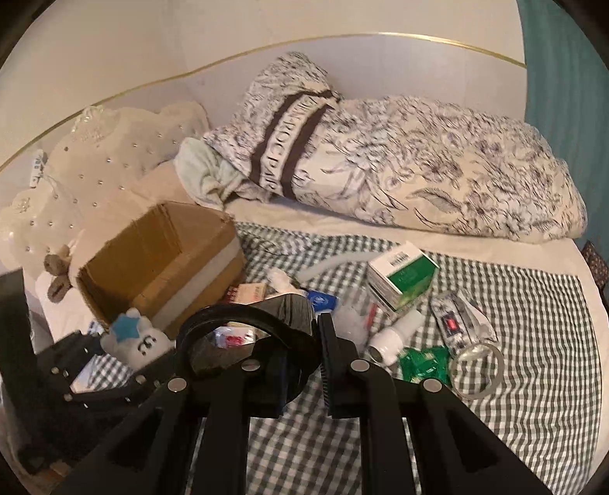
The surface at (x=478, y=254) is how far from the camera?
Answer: Approx. 43.7 cm.
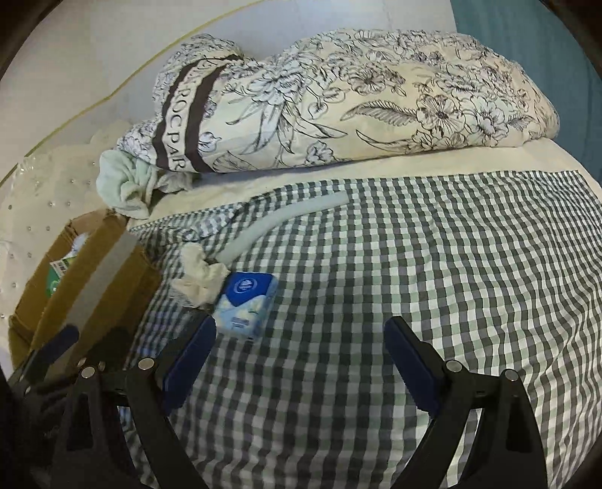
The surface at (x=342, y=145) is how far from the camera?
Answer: Approx. 35.5 cm.
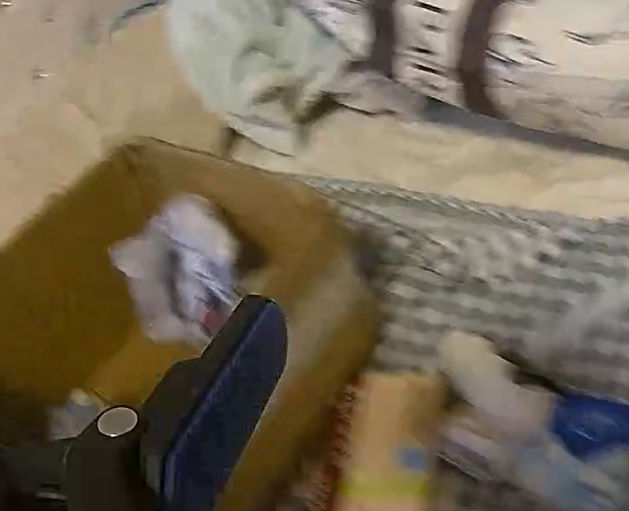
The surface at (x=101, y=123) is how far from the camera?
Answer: Approx. 63.6 cm.
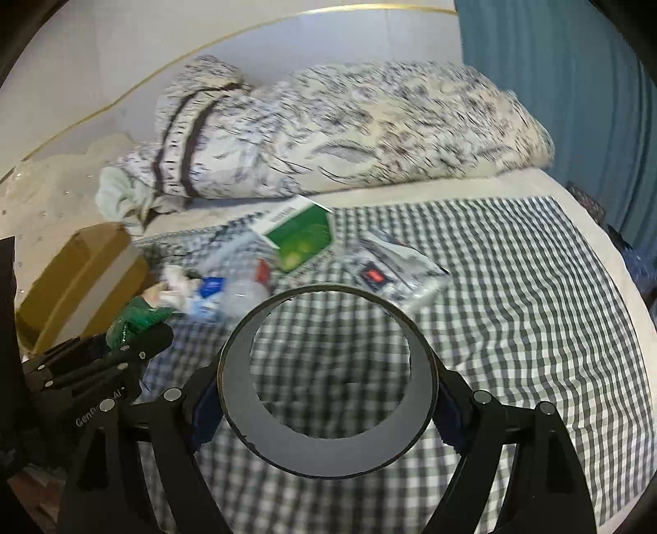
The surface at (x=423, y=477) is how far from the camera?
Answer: Approx. 15.6 cm.
